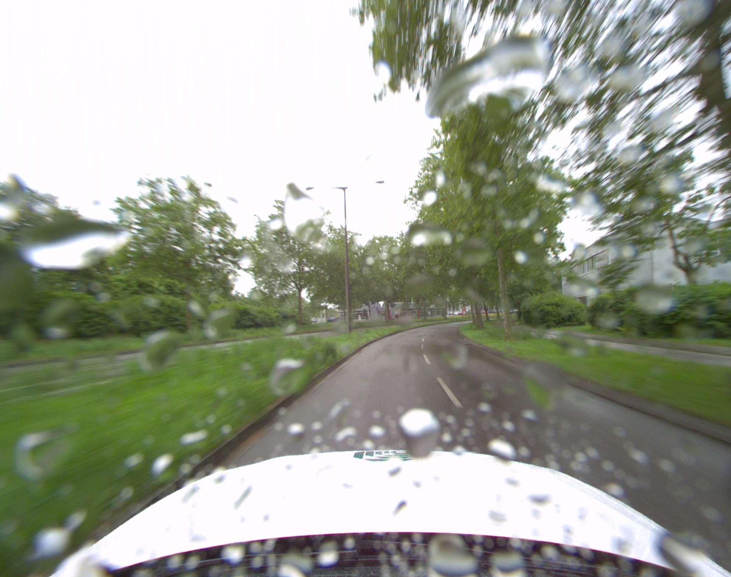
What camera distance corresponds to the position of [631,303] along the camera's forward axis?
18.3m

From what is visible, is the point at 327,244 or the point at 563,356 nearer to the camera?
the point at 563,356

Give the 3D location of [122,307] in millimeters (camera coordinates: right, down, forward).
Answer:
(-18911, 1545, 28593)

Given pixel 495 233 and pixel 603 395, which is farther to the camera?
pixel 495 233

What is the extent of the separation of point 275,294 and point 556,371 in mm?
32086

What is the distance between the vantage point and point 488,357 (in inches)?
548

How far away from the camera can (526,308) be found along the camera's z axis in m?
43.4

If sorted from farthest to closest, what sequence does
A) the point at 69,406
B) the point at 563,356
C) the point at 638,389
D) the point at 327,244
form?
the point at 327,244 → the point at 563,356 → the point at 638,389 → the point at 69,406

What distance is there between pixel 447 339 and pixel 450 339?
17cm

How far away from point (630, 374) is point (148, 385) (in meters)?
9.81

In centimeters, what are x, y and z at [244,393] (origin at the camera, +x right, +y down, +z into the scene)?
(-186, 162, 549)

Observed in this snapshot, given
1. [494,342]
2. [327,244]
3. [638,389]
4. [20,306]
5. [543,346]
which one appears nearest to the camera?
[638,389]

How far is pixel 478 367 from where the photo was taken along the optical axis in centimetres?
1098

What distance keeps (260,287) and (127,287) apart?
15.2 m

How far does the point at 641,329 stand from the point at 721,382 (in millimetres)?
14852

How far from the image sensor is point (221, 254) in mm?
26068

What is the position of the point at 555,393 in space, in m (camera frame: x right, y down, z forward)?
(3.89, 2.13, 7.01)

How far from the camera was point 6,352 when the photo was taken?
13549mm

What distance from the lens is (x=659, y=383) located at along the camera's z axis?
21.8 ft

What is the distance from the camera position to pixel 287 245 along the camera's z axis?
41.4 m

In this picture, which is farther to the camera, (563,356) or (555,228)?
(555,228)

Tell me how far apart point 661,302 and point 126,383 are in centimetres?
2117

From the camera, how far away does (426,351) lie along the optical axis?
1633cm
